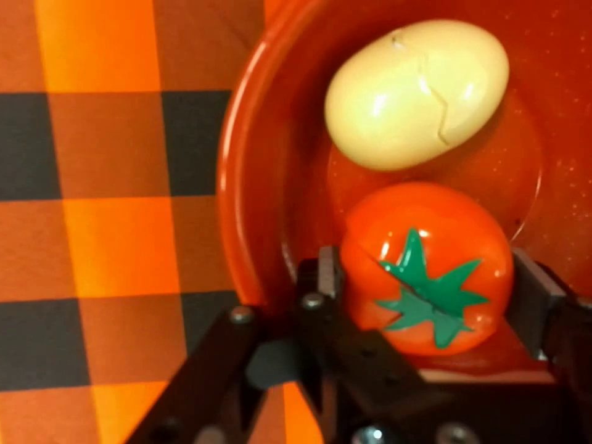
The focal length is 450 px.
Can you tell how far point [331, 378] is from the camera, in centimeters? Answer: 10.1 centimeters
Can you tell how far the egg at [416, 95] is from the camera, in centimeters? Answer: 13.8 centimeters
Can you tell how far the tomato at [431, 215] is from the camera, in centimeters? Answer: 14.0 centimeters
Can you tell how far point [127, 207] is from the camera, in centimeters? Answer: 19.5 centimeters
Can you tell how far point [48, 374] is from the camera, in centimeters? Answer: 21.1 centimeters
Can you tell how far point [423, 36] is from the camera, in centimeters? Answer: 13.8 centimeters
